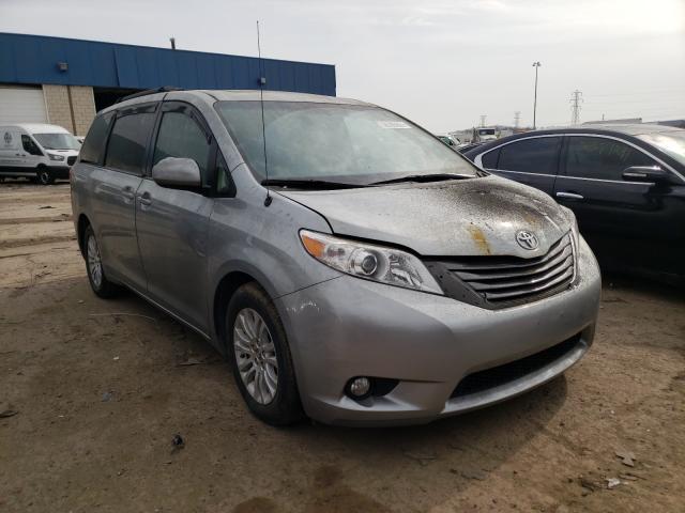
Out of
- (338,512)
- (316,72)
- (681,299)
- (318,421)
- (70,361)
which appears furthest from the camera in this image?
(316,72)

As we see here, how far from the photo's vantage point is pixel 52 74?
25109 millimetres

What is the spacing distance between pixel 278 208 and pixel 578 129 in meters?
3.87

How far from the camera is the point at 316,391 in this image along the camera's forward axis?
2408 millimetres

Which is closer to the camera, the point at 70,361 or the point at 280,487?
the point at 280,487

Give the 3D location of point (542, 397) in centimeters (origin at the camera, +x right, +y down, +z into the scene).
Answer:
(109, 77, 301)

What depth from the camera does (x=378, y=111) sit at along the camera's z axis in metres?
4.00

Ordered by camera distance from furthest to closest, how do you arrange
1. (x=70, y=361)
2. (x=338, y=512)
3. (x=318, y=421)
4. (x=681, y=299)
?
(x=681, y=299) > (x=70, y=361) > (x=318, y=421) > (x=338, y=512)

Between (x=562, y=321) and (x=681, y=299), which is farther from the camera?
(x=681, y=299)

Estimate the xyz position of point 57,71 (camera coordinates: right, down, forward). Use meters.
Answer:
(-13.05, -8.49, 25.20)

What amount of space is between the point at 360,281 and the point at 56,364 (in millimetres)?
2535

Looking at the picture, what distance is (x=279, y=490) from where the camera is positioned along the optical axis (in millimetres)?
2338

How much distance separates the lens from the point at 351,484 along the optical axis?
2355mm

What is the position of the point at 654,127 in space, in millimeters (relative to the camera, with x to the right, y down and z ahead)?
(2944, -1217, 5199)

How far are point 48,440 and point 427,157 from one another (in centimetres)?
269

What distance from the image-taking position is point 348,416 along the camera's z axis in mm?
2365

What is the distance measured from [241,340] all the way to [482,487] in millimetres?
1372

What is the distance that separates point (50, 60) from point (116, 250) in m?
25.0

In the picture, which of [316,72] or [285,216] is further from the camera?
[316,72]

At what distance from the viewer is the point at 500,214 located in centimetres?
272

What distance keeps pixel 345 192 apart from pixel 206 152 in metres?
0.98

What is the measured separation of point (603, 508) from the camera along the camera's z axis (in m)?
2.16

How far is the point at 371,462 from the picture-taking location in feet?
8.23
